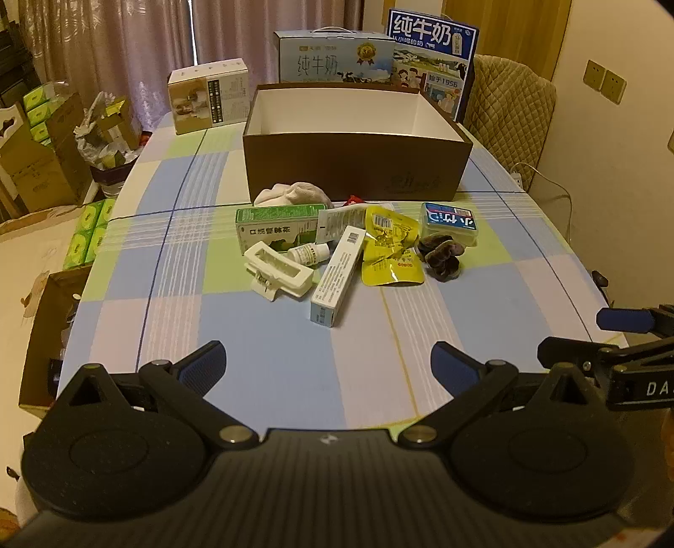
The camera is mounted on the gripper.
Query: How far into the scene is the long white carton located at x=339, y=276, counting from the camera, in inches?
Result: 13.4 in
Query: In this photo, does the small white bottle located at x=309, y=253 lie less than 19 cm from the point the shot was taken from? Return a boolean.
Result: false
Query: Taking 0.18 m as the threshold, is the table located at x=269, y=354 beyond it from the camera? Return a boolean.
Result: true
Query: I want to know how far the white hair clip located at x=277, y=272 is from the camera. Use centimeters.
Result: 35.3 cm
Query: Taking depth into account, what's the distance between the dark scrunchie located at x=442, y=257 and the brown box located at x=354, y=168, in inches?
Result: 7.3 in
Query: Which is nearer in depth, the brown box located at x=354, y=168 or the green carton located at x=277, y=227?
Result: the green carton
